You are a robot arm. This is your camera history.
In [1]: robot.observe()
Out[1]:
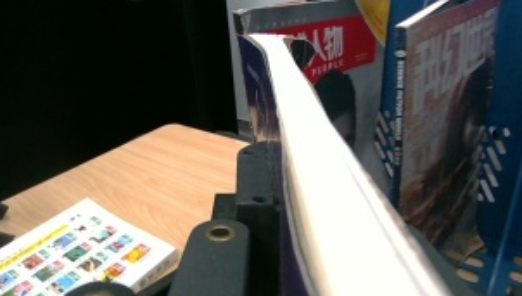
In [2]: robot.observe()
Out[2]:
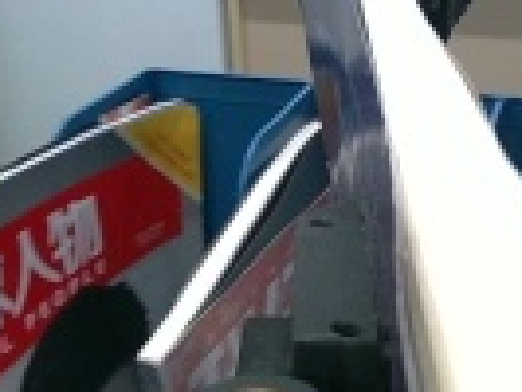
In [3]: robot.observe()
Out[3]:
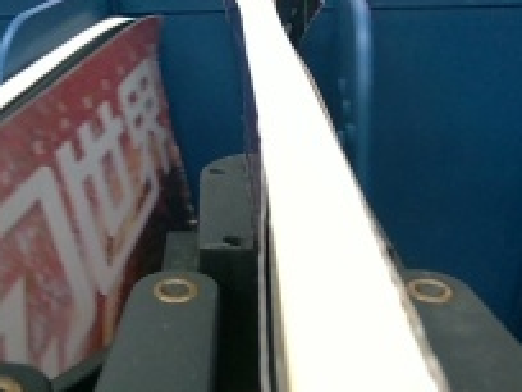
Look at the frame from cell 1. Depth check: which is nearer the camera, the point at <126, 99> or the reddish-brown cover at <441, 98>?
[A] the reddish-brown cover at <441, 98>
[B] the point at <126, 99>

A

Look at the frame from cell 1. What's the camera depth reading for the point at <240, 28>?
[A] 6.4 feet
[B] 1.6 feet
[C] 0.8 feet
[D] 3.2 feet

C

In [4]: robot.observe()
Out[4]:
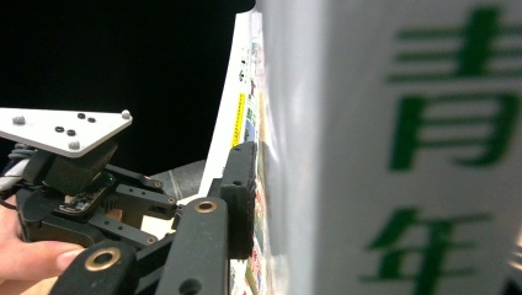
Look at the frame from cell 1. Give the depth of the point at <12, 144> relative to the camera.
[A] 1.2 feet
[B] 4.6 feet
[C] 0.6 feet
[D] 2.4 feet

B

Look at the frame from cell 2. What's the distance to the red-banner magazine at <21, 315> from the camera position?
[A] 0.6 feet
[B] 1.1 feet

B

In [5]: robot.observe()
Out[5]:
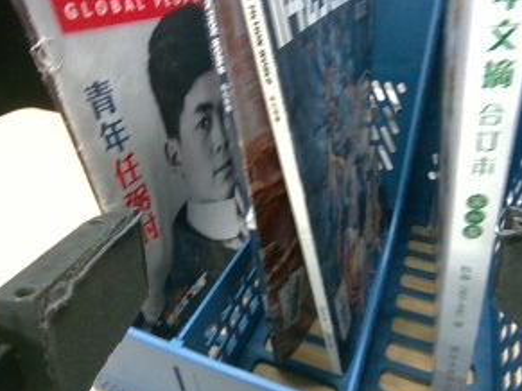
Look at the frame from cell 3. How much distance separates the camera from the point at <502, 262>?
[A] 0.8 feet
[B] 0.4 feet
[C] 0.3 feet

A

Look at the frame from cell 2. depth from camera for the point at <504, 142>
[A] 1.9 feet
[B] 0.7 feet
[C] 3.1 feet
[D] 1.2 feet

D

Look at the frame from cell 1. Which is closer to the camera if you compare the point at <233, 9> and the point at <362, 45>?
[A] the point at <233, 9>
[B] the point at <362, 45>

B

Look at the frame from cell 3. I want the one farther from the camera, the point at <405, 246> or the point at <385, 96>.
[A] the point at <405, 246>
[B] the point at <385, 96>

A

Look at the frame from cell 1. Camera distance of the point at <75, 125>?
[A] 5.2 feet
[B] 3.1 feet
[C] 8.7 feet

A

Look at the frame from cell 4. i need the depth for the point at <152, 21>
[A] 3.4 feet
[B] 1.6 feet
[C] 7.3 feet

A

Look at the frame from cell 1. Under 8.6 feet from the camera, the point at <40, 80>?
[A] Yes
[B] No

A

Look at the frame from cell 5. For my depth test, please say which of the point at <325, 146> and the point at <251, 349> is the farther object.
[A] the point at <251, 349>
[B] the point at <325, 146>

A

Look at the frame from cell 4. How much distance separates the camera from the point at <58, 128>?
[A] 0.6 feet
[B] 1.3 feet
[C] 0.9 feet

A

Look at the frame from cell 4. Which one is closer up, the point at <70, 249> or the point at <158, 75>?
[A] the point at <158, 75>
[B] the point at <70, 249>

B

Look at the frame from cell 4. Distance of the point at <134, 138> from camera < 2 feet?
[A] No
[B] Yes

A

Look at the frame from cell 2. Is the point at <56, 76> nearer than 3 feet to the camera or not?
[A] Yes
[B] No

B

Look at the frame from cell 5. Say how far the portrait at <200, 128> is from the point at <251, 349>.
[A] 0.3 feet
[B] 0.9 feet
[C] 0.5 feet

C

